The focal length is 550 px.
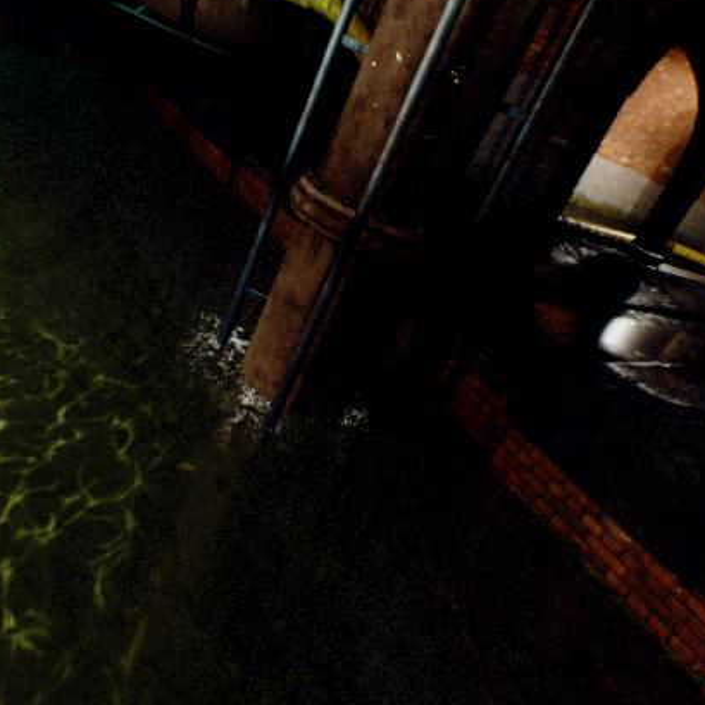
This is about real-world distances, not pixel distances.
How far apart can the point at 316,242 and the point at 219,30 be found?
635cm

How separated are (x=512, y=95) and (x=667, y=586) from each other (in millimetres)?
6067

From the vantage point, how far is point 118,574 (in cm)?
706

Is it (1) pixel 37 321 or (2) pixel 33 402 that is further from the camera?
(1) pixel 37 321

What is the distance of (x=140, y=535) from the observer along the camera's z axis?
7.56 metres

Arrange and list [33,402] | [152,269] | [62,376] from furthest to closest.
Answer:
1. [152,269]
2. [62,376]
3. [33,402]

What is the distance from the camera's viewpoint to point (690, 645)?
404cm

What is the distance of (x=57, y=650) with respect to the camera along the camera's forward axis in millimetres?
6236

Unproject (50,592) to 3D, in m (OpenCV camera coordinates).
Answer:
(-3.57, 2.74, 6.67)

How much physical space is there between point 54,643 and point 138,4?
9.36m

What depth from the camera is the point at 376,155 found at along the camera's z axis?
3.61m

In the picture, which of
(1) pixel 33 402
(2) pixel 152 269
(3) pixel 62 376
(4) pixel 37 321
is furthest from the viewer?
(2) pixel 152 269

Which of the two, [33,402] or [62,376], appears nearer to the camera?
[33,402]

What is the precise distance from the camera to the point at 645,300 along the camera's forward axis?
31.4 ft

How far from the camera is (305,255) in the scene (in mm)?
4055

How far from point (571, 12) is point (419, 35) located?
15.4 feet

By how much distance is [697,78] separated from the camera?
33.3ft

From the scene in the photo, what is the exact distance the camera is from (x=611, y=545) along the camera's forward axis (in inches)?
174

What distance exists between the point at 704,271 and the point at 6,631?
24.6 metres

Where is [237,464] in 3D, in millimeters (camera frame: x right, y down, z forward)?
(-1011, 908, 4812)

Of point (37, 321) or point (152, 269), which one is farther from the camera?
point (152, 269)

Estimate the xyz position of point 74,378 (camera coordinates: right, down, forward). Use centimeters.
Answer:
(-493, 39, 952)

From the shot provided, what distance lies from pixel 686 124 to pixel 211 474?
18.7m
